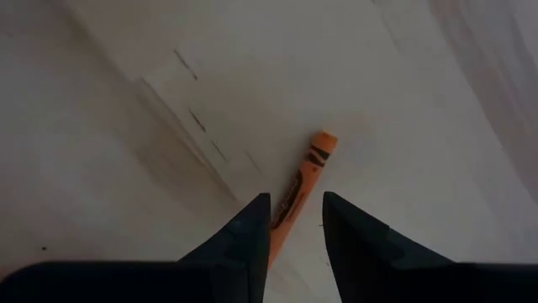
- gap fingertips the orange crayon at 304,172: 1.3 centimetres.
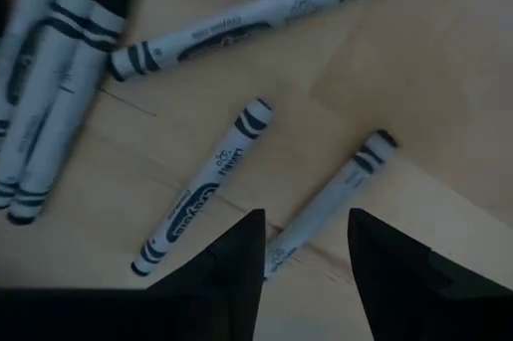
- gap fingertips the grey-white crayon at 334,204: 1.0 centimetres.
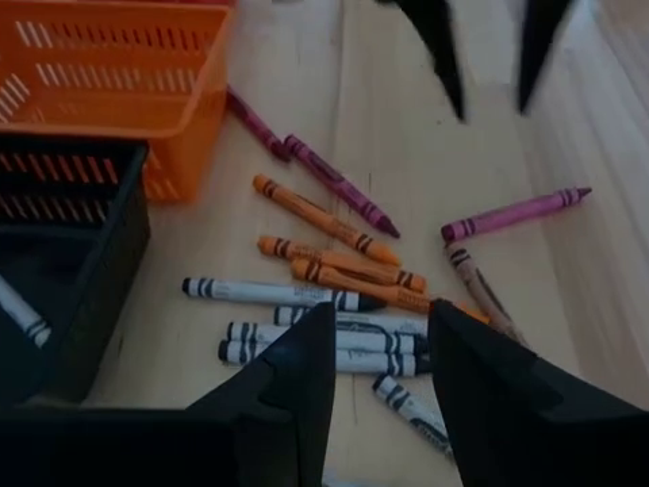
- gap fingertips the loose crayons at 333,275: 9.5 centimetres.
